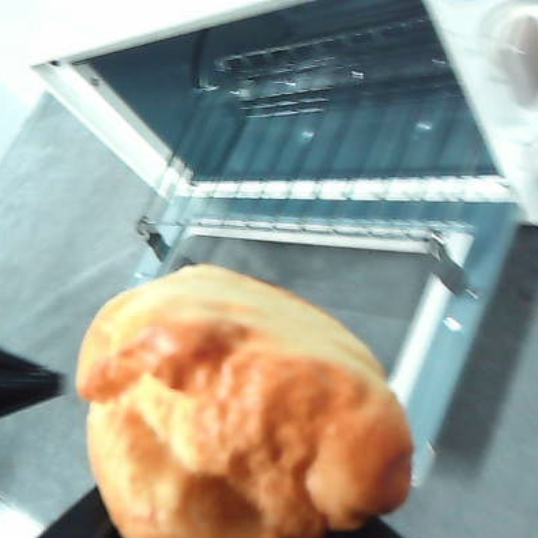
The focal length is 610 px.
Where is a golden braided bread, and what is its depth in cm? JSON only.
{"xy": [236, 435], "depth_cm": 7.8}
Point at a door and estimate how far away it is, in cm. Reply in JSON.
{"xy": [441, 354], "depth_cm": 32.1}
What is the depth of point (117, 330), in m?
0.089
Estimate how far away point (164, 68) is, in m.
0.482
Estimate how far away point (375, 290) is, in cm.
41.9
